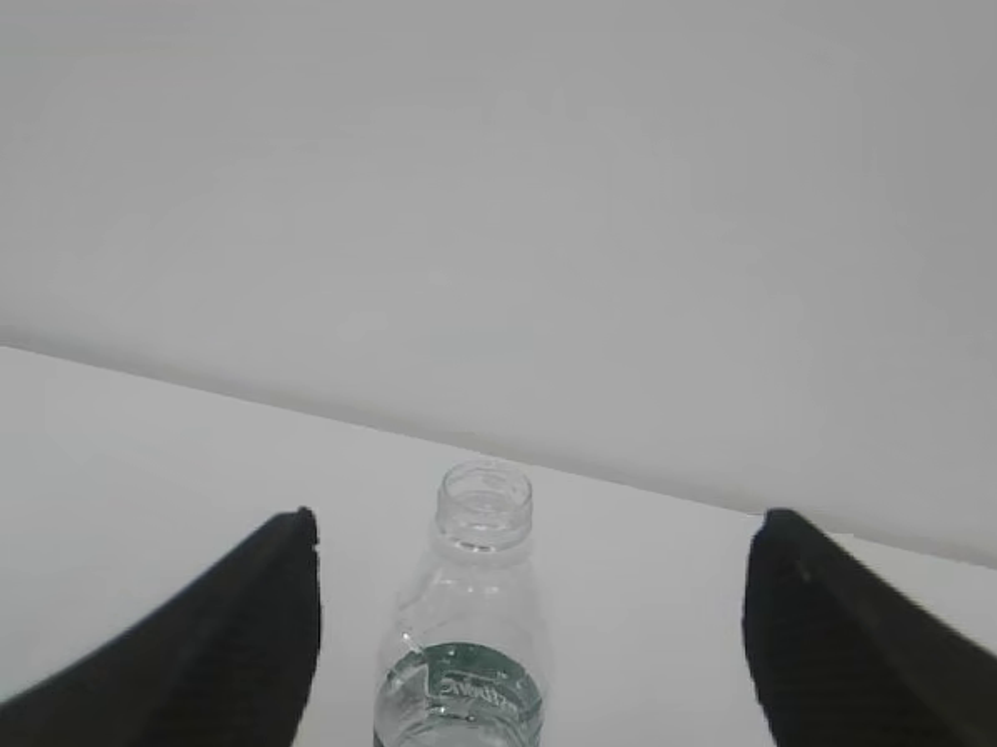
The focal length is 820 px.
How far are the fingers' ends from the bottle seen at x=469, y=669? 15.4 centimeters
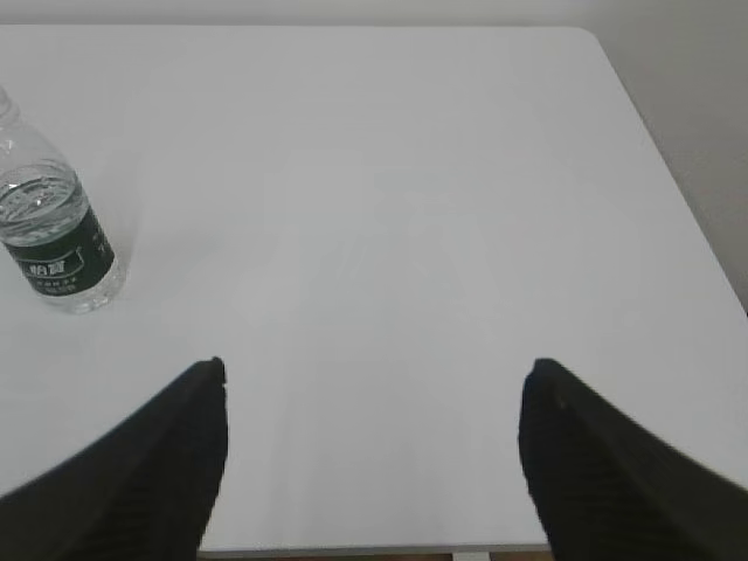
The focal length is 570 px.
How far are the fingers' ends from the bottle seen at x=53, y=228? 32.0 centimeters
